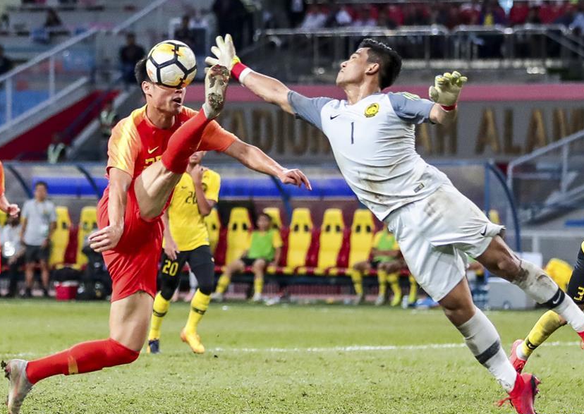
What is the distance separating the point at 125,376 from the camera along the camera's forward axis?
1075 centimetres

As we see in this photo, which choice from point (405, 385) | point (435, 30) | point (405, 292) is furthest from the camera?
point (435, 30)

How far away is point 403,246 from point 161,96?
1.86m

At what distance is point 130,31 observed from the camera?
2942 centimetres

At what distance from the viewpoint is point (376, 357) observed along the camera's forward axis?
12.5 metres

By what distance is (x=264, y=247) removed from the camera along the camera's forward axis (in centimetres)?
2248

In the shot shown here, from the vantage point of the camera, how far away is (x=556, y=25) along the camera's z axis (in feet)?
91.8

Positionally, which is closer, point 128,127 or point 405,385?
point 128,127

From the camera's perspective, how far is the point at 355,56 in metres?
8.26

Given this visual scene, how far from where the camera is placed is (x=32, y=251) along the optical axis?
23626 millimetres

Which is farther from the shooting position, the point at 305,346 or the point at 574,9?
the point at 574,9

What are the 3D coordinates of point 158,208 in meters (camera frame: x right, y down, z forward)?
(-0.85, 0.01, 7.75)

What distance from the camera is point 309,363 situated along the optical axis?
470 inches

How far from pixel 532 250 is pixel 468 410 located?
587 inches

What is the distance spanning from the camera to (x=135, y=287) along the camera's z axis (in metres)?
7.86

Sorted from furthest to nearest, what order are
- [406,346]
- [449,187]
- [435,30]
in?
[435,30], [406,346], [449,187]

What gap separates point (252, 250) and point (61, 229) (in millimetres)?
4465

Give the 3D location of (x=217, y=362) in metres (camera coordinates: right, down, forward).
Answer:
(-0.74, 1.54, 12.04)

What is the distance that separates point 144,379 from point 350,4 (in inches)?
876

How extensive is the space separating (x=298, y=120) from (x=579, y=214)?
368 inches

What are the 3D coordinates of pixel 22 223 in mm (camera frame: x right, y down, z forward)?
(-5212, 328, 23489)

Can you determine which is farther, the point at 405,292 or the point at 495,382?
the point at 405,292

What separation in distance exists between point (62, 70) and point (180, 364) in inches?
738
